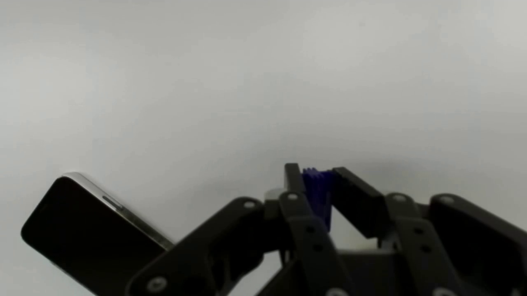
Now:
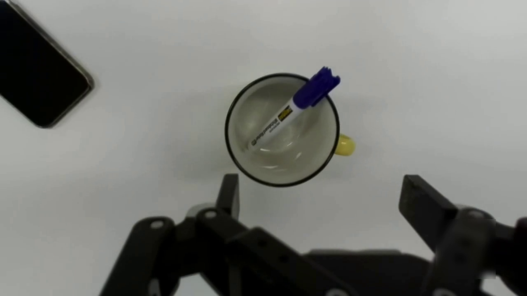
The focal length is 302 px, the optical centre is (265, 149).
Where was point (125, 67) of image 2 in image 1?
hidden
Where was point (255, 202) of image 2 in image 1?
out of view
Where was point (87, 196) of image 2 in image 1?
out of view
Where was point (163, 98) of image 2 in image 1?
hidden
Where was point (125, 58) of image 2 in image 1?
hidden
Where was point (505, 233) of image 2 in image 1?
on the gripper
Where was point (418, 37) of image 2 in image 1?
out of view
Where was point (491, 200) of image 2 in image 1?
out of view
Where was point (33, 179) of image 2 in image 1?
out of view
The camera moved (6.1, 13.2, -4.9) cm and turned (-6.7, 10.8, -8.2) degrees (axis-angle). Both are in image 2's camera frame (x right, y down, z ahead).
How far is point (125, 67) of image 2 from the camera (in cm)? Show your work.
Match in image 1: hidden, so can't triangulate
Depth ~ 29.9 cm
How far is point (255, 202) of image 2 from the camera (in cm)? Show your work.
Match in image 1: out of view, so can't triangulate
Depth ~ 35.2 cm
